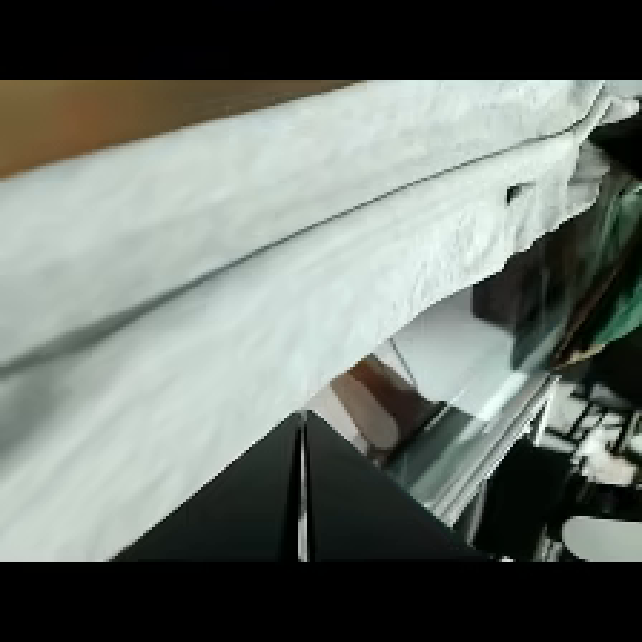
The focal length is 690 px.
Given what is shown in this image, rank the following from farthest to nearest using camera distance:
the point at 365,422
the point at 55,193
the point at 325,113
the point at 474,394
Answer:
the point at 474,394
the point at 365,422
the point at 325,113
the point at 55,193

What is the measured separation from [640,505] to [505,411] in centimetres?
17.1

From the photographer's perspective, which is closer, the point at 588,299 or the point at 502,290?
the point at 502,290

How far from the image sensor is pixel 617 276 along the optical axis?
856 mm

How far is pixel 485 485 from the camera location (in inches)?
30.24

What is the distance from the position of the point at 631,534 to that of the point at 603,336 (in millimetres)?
297

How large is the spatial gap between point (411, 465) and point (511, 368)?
0.22 metres

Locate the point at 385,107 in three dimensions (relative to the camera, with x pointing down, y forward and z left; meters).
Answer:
(-0.112, 0.343, -0.043)

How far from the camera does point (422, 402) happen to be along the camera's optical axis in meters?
0.59

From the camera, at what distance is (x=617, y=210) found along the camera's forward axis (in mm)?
829

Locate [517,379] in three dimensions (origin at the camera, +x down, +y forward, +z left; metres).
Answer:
(0.056, 0.806, -0.255)

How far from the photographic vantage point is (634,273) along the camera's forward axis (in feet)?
2.76

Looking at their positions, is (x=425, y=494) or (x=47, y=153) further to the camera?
(x=425, y=494)

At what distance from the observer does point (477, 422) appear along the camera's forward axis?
72.5cm

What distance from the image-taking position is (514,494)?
779 millimetres

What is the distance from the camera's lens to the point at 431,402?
0.61 m

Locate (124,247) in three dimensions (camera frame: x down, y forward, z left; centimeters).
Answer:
(-2.9, 23.8, 6.0)

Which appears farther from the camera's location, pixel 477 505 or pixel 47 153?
pixel 477 505

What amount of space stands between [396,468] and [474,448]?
0.601 ft

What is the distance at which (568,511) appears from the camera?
748 mm

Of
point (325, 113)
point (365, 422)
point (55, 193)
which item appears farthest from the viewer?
point (365, 422)

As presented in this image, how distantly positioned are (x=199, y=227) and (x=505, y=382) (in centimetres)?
58.3

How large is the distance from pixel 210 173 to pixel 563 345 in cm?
77.3
